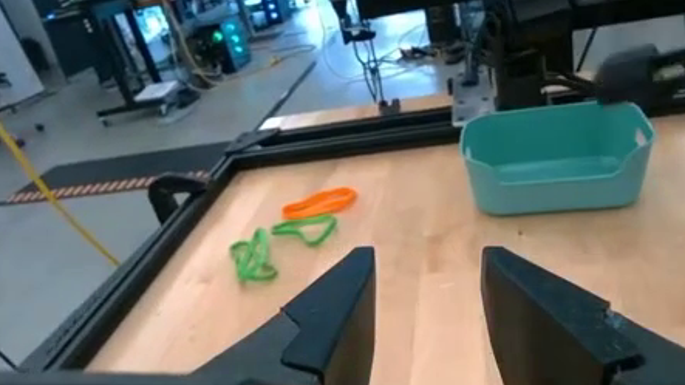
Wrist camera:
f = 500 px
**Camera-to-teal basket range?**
18.9 inches from the camera.

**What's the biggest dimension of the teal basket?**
It measures roughly 5.6 inches.

